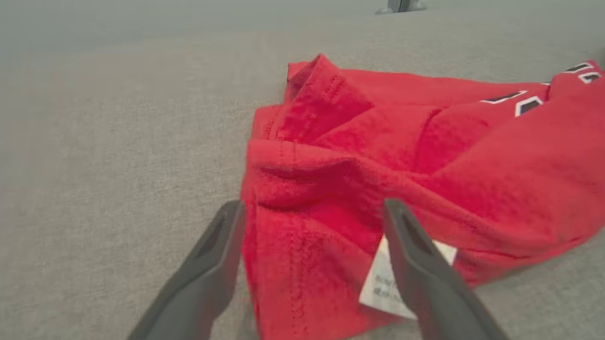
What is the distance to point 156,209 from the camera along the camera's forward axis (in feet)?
0.58

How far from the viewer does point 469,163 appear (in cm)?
13.9

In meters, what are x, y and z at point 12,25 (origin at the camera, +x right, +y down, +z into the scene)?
(-0.419, -0.210, 0.506)

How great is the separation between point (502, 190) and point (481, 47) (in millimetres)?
219

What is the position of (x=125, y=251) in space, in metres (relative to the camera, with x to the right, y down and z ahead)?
(-0.081, 0.038, 0.160)

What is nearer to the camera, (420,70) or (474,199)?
(474,199)

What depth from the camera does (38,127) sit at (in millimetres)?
226

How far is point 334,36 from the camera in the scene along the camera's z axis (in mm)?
317

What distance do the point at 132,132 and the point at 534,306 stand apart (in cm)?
23.6

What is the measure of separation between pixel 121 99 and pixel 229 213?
19.2 cm

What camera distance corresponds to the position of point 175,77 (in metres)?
0.27

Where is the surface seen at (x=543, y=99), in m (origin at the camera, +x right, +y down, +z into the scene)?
(0.138, -0.041, 0.189)

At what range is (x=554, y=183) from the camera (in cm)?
13.2

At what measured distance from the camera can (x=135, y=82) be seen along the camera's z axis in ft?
0.85

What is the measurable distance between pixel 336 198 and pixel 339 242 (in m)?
0.02

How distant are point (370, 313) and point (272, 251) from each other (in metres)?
0.05

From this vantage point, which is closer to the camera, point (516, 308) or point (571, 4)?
point (516, 308)

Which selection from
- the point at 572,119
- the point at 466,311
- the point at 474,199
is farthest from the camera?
the point at 572,119

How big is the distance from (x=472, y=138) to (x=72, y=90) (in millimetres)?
271

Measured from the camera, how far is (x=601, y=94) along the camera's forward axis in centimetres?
16.1

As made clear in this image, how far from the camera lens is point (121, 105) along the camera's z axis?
9.45 inches

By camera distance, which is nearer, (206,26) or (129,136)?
(129,136)

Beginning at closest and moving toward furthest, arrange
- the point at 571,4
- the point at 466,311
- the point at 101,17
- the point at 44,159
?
the point at 466,311 → the point at 44,159 → the point at 571,4 → the point at 101,17
